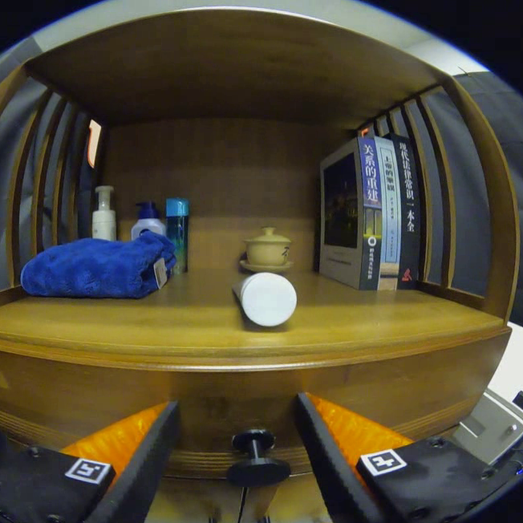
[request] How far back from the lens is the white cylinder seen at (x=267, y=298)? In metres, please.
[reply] approx. 0.182 m
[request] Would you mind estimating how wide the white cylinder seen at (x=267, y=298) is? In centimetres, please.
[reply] approx. 4.1 cm
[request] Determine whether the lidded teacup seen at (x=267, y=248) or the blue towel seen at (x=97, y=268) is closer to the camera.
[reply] the blue towel
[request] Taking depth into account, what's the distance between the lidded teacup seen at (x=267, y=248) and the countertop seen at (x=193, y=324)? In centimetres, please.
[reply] approx. 27.7 cm
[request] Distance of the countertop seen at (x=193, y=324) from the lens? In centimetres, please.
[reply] approx. 20.0 cm
